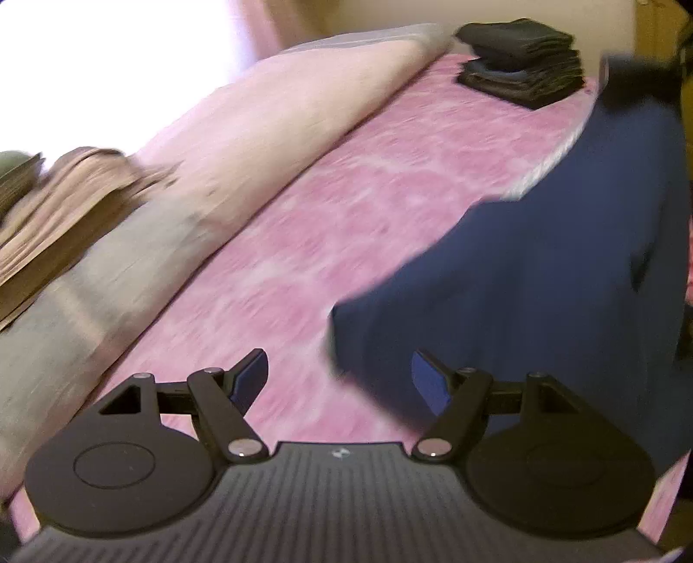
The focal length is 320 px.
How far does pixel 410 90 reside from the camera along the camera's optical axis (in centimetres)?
79.8

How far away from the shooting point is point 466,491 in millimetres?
47

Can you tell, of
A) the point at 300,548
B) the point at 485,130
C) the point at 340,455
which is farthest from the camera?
the point at 485,130

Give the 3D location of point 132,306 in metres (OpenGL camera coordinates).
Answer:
(-0.334, -0.041, -0.433)

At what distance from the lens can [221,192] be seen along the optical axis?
51.2 cm

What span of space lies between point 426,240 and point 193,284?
0.37 m

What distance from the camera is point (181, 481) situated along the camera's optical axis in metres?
0.05

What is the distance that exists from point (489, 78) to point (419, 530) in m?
0.90

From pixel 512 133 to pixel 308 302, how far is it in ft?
1.74

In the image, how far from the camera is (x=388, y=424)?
0.29m

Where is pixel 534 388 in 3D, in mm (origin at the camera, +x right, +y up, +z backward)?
(56, -32, -80)

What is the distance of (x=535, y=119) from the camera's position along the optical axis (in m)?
0.57

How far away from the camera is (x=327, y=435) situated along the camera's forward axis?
11.86 inches

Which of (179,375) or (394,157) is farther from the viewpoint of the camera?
(394,157)

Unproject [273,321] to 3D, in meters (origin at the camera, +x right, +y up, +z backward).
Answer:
(-0.091, -0.052, -0.412)

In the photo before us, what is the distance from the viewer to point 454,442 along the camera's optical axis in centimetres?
6.2

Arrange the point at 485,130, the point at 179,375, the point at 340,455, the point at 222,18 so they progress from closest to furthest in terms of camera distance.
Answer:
the point at 340,455, the point at 179,375, the point at 485,130, the point at 222,18

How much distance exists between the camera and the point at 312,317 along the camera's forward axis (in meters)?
0.40

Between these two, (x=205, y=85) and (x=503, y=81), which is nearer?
(x=503, y=81)

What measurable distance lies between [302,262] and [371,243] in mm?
102

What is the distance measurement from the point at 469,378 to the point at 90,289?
56.5cm

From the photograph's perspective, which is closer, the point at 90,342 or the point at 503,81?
the point at 90,342

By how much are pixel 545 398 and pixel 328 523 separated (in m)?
0.07
